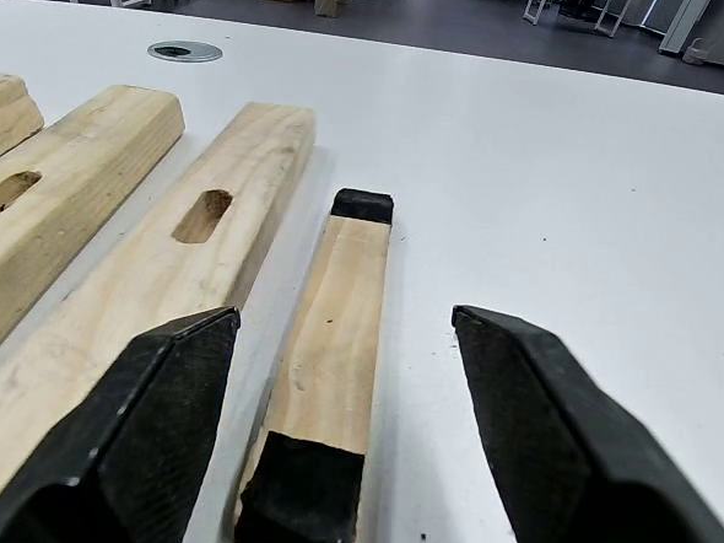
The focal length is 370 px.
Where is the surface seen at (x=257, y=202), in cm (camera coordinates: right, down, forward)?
(-3.8, -2.5, 13.7)

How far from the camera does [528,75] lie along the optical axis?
0.375 m

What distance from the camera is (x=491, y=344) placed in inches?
3.13

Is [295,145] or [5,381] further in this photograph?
[295,145]

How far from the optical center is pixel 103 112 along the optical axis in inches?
6.50

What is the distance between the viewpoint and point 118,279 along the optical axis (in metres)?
0.104

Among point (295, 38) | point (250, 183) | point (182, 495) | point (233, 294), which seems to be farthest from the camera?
point (295, 38)

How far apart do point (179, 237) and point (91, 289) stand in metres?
0.031

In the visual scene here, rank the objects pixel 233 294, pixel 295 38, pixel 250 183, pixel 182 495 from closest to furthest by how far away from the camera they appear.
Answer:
pixel 182 495
pixel 233 294
pixel 250 183
pixel 295 38

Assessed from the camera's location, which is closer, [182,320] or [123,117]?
[182,320]

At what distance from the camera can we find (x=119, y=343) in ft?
0.292

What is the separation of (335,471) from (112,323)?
0.221 ft

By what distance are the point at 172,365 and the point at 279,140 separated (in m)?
0.130

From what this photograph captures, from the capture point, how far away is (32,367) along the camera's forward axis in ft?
0.268

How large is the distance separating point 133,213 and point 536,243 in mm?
175

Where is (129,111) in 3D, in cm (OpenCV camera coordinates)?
(-10.5, -7.2, 17.0)

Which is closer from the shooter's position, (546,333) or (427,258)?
(546,333)

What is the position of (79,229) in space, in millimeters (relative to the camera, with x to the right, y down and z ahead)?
(-100, -15, 130)

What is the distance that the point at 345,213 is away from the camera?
15.6 centimetres

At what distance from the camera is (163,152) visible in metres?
0.184

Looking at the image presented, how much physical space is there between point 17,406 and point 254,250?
7.3 centimetres

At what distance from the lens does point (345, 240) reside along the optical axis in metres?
0.143

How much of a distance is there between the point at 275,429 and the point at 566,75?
44.3 centimetres
